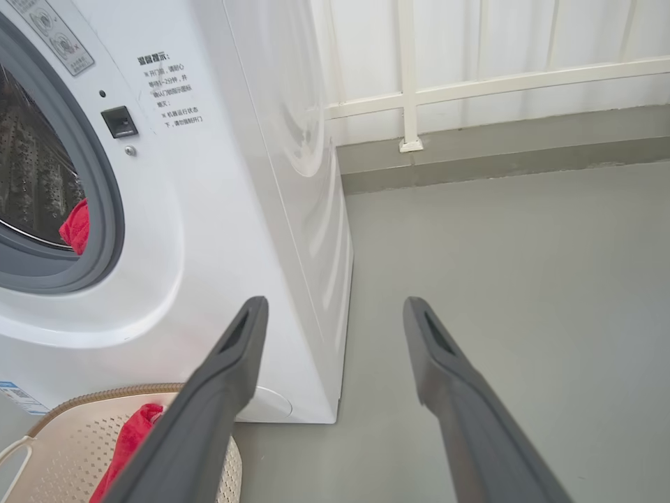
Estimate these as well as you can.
What is the distance between the camera and the spot at pixel [437, 143]? Tell me briefly. 107.2 cm or so.
Camera distance of the spot at pixel [383, 332]? Tell me briefly. 61.6 cm or so.
Can you tell me whether the spot at pixel [624, 423] or the spot at pixel [68, 135] is closer to the camera? Tell me briefly. The spot at pixel [68, 135] is in front.
How far off is the spot at pixel [85, 337] from whoever took this picture? Tell me briefly. 41.9 cm, roughly.
Given the spot at pixel [437, 28] and the spot at pixel [373, 478], return the one farther from the camera. Tell me briefly. the spot at pixel [437, 28]
